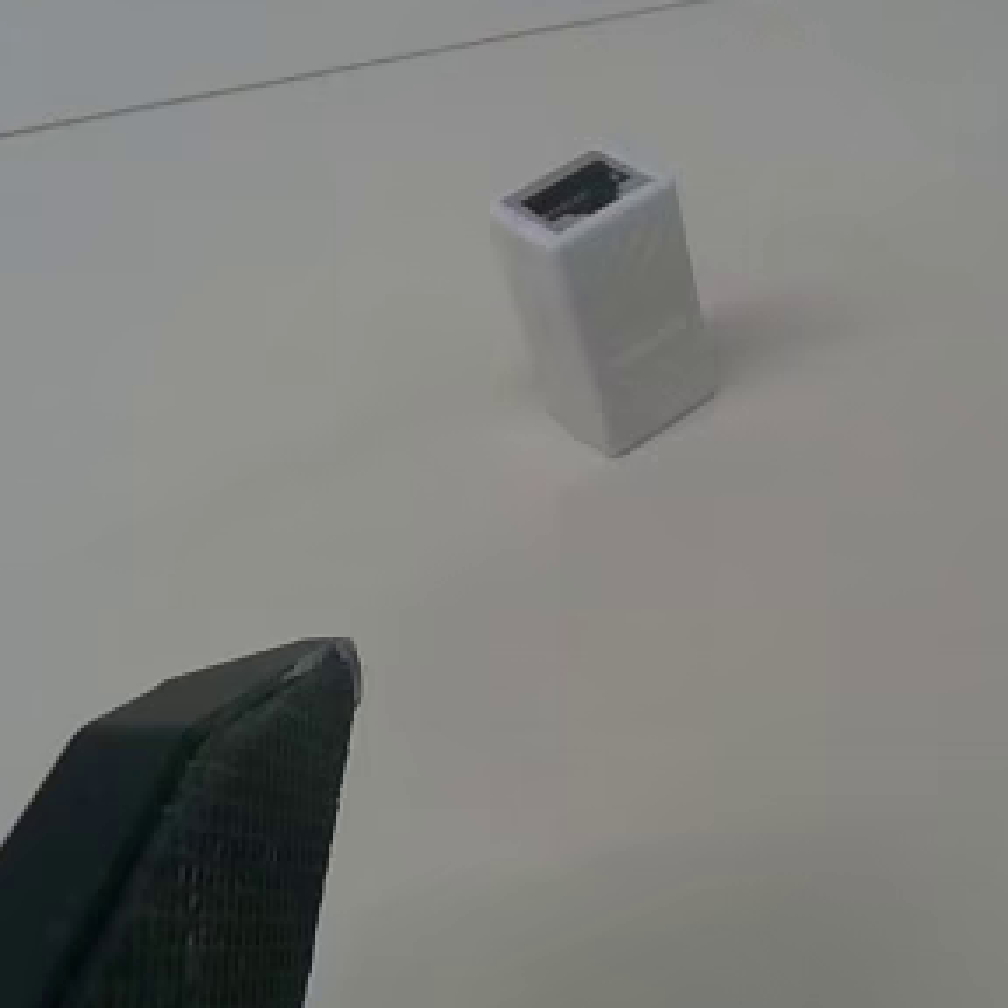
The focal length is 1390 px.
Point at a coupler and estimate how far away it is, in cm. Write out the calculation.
Pixel: (603, 295)
Opposite edges: (571, 163), (646, 444)
Span in pixels = sqrt((646 - 571)**2 + (444 - 163)**2) = 291 px
Real span ~ 4.0 cm
Depth = focal length * real span / span in pixels = 1390 * 4.0 / 291 = 19.1 cm
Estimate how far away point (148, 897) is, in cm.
6.6
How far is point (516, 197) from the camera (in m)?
0.18
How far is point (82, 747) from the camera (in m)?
0.07
